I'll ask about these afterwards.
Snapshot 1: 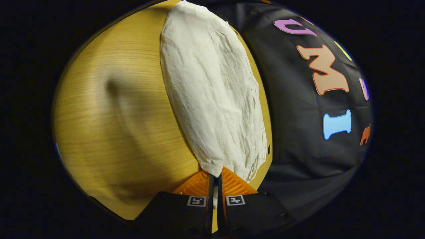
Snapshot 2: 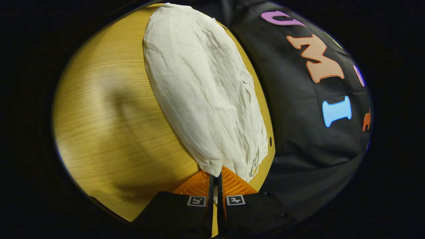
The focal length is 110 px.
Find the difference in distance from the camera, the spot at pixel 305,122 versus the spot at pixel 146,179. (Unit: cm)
38.7
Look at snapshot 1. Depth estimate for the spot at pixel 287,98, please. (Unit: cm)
51.9
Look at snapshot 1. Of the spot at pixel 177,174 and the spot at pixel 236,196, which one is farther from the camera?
spot at pixel 177,174
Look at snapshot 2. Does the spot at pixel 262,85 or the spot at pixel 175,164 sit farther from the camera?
spot at pixel 262,85
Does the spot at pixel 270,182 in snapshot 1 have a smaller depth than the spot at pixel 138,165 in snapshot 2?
No.
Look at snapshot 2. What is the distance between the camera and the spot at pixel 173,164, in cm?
9.6
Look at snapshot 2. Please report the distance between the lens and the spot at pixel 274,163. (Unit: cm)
62.3
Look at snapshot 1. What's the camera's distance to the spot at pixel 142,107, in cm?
7.8
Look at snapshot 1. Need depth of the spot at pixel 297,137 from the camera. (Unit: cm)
49.5
